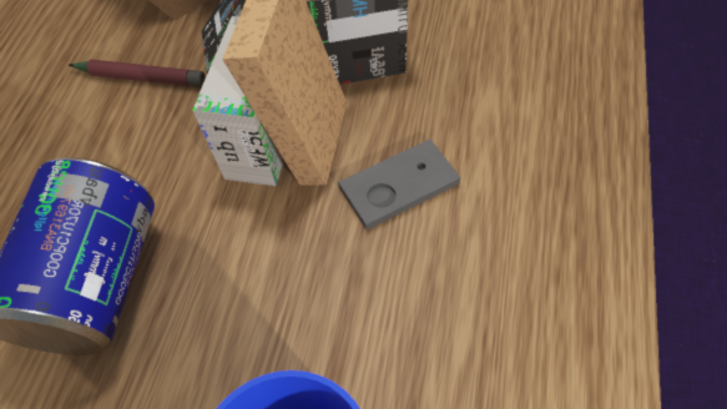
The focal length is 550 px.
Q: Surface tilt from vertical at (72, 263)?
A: 54 degrees
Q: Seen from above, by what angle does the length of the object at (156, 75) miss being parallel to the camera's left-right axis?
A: 9 degrees
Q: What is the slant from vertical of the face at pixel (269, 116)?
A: 0 degrees
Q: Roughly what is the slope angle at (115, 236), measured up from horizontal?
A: 63 degrees
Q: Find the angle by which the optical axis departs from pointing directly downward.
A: 33 degrees
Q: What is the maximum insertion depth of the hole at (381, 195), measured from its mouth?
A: 5 millimetres
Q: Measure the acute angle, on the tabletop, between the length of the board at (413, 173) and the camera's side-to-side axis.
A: 29 degrees
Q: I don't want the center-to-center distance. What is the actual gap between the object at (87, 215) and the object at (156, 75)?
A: 127 millimetres
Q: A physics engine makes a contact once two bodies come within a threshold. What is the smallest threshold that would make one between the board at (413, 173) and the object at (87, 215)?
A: 131 millimetres
